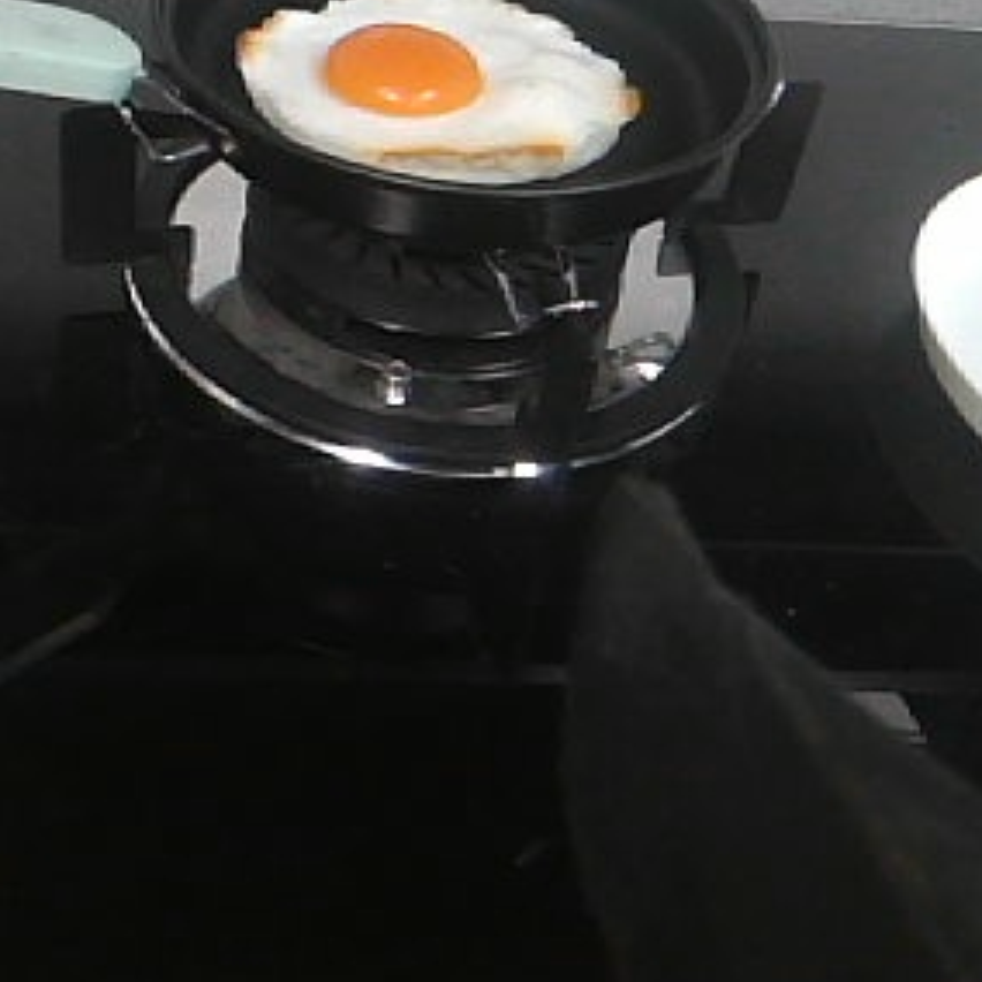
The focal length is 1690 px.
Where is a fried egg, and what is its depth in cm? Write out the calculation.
Pixel: (427, 81)
Edge pixels: (235, 58), (636, 108)
Span in pixels = √((636 − 235)² + (108 − 58)²) = 404 px
Actual span ≈ 10.7 cm
Depth = focal length × actual span / span in pixels = 1690 × 10.7 / 404 = 44.8 cm
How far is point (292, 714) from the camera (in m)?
0.369
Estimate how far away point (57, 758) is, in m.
0.355
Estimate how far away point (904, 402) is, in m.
0.468
